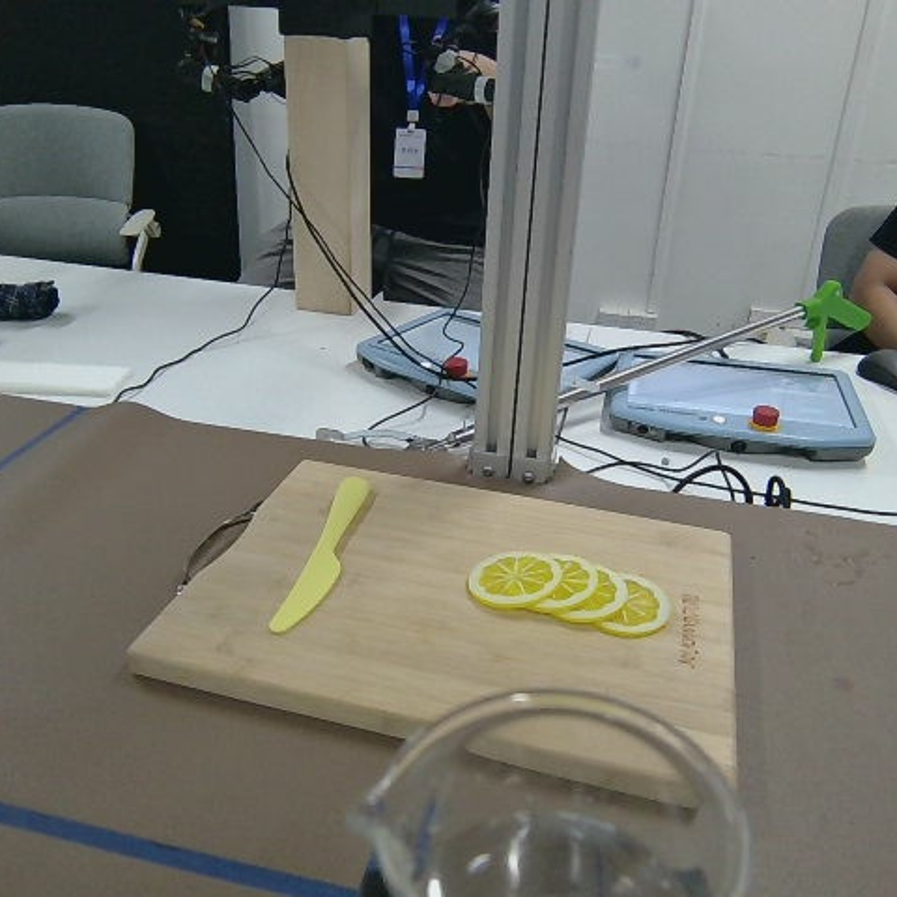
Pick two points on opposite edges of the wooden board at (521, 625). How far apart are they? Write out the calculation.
Actual size ≈ 32.4 cm
Endpoints: (203, 573), (732, 661)
Size in the image = √((732 − 203)² + (661 − 573)²) = 536 px
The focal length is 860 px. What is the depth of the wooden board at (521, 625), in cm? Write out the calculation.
Distance from the camera = focal length × actual size ÷ size in the image = 860 × 32.4 ÷ 536 = 52.0 cm
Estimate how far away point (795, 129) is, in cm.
226.1
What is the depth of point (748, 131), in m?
2.29
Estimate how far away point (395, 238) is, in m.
1.57
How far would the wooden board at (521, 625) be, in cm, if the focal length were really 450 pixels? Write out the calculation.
Distance from the camera = focal length × actual size ÷ size in the image = 450 × 32.4 ÷ 536 = 27.2 cm
